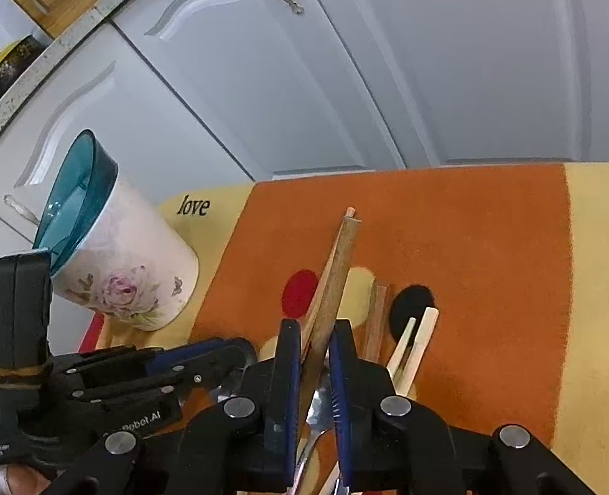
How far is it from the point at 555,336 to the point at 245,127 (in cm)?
82.4

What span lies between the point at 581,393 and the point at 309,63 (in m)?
0.643

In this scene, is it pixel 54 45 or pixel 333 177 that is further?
pixel 54 45

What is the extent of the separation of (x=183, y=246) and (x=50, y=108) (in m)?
0.537

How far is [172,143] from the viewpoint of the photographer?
83.9cm

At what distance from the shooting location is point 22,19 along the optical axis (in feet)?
2.464

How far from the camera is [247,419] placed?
7.9cm

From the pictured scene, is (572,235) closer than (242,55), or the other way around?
(572,235)

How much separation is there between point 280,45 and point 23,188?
542 millimetres

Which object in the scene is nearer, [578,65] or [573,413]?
[573,413]

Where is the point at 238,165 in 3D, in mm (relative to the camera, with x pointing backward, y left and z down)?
(-1020, 180, -221)

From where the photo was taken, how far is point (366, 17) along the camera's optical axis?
503 millimetres

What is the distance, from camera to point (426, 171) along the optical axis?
259 mm

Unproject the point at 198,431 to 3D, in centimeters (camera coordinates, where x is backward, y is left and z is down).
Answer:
(-7.4, 2.3, 4.0)

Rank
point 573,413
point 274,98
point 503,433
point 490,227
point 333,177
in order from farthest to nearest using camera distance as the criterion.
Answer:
point 274,98 → point 333,177 → point 490,227 → point 573,413 → point 503,433

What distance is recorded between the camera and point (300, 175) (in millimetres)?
973

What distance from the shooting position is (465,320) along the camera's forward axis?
0.626 ft

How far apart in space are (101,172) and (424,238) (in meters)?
0.223

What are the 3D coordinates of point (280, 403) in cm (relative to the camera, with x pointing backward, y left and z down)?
(-8.7, 0.6, 3.8)

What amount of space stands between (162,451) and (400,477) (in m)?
0.051

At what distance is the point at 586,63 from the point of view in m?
0.401

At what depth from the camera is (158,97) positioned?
31.24 inches

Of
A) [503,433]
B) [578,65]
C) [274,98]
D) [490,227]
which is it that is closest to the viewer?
[503,433]
